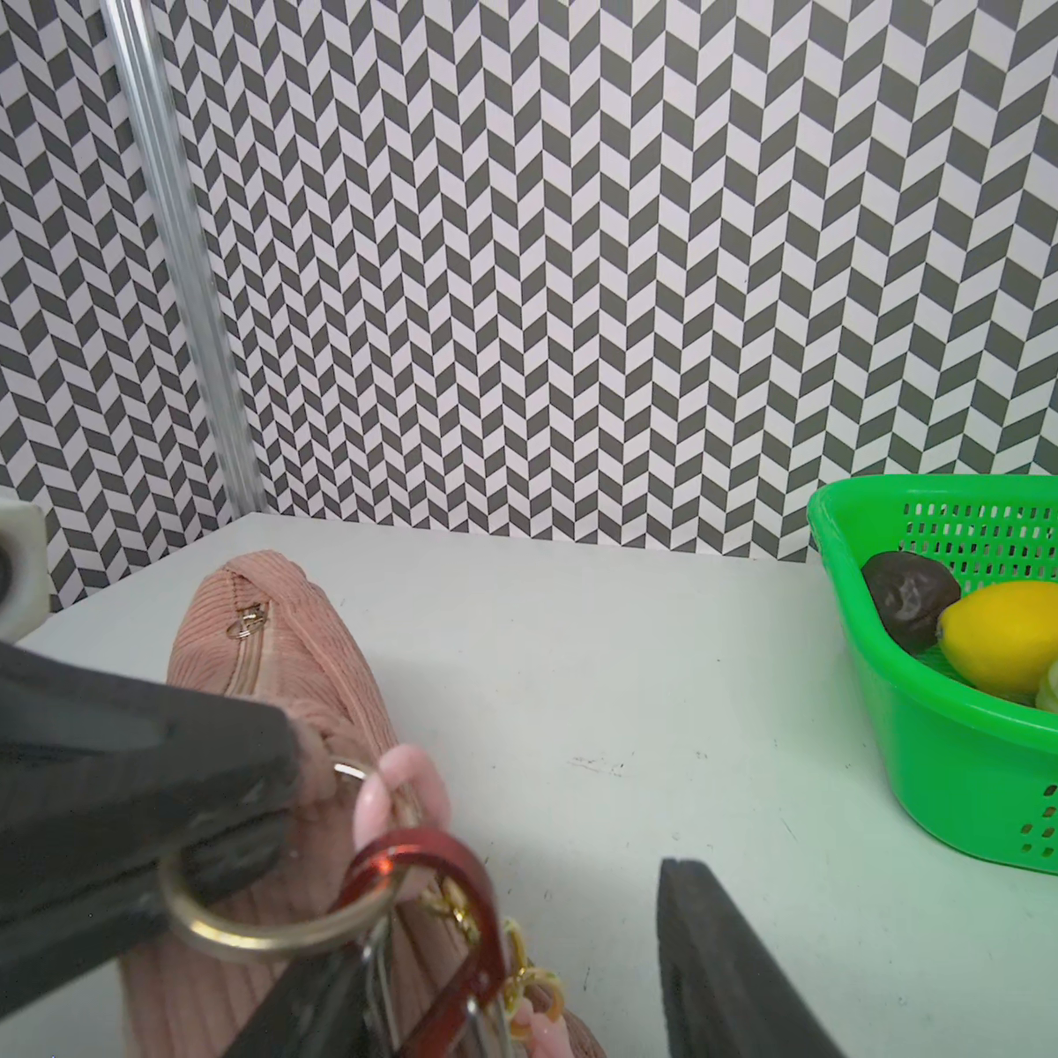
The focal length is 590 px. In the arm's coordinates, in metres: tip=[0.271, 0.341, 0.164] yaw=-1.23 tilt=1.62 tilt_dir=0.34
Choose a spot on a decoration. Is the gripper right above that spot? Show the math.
Decoration: pixel (456, 879)
Where the gripper would land: (481, 887)
Gap right in the image ≈ -0.004 m
Gap up in the image ≈ -0.003 m
Image right, in the arm's axes = (cos(yaw), sin(yaw)) = (cos(-1.23), sin(-1.23)) = (0.334, -0.942)
Image up, in the arm's axes = (-sin(yaw), cos(yaw)) = (0.942, 0.334)
Move = gap right * image right + gap up * image up = -0.004 * (0.334, -0.942) + (-0.003) * (0.942, 0.334) = (-0.004, 0.003) m
Target = tip + move = (0.271, 0.341) + (-0.004, 0.003) = (0.267, 0.344) m
Length of the move = sqrt((-0.004)^2 + 0.003^2) = 0.005 m
Lined up (within 0.02 m)? 0.005 < 0.02, so yes
